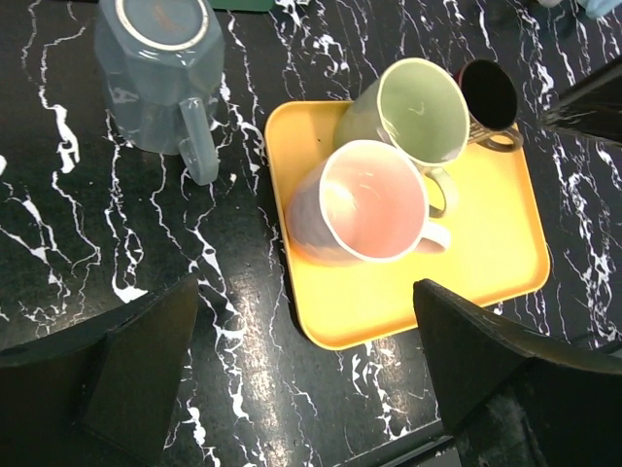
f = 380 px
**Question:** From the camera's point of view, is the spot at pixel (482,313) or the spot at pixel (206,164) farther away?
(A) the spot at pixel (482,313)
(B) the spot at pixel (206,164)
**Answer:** (B) the spot at pixel (206,164)

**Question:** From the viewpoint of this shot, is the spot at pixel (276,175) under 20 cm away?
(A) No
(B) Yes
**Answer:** (A) No

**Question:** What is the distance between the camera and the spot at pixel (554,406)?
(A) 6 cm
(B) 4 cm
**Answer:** (A) 6 cm

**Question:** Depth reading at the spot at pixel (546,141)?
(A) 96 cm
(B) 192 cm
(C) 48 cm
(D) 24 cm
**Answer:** (C) 48 cm

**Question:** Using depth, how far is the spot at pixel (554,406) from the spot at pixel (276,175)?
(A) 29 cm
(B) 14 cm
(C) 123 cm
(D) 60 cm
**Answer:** (A) 29 cm

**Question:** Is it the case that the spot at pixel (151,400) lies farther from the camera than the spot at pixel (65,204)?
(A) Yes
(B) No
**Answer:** (B) No

